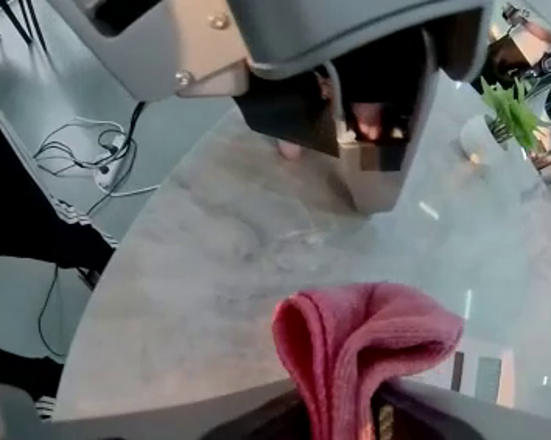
The camera is separated from the spot at pixel (456, 363) by 101 mm.
Seen from the camera, the spot at pixel (456, 415) lies at a depth of 42 mm.
Relative to the camera, the pink knitted cloth near (358, 339) sits at a depth of 74 mm.
